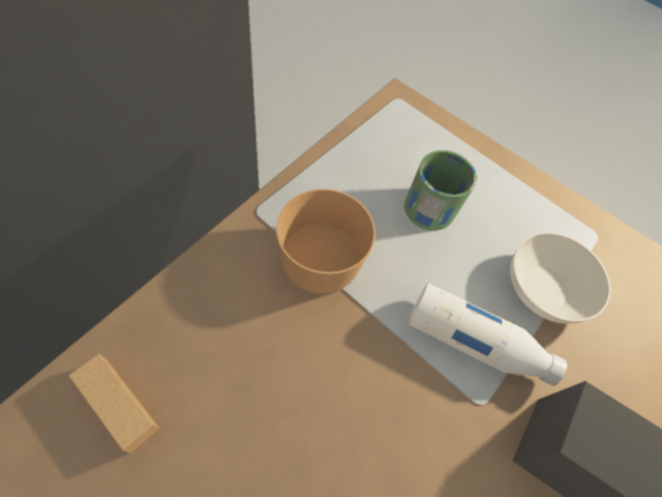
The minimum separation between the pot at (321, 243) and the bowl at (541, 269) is 16.5 cm.
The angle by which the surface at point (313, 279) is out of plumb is 5°.
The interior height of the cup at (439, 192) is 7.1 cm.
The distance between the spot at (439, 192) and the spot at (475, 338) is 16.3 cm.
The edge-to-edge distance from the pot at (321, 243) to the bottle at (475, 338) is 7.0 cm.
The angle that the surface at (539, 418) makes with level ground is 90°.
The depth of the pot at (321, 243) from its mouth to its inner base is 6.1 cm.
